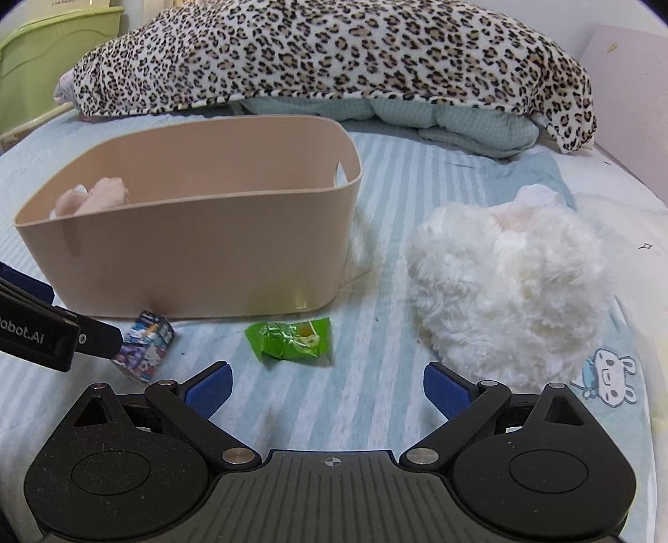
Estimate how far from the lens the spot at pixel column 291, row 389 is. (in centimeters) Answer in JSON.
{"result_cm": 21.3}
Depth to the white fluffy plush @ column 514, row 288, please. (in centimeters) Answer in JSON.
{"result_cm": 17.7}
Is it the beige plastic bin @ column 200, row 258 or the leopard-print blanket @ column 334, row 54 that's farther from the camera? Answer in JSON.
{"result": "leopard-print blanket"}
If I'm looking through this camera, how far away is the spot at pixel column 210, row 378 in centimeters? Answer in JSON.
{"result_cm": 10.9}
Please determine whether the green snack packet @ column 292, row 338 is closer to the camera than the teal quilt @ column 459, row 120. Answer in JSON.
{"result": true}
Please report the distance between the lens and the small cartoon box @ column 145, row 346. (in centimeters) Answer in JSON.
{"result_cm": 19.3}
